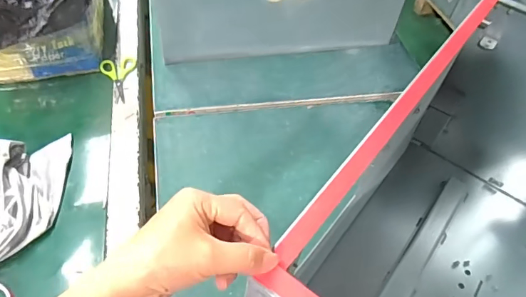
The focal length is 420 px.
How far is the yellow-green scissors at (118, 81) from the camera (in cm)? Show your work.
Opposite edges: (124, 59), (124, 103)
True size across the line of sight ≈ 8.8 cm
Size in pixels = 103 − 59 = 44 px
Depth = focal length × true size / size in pixels = 420 × 8.8 / 44 = 84.0 cm
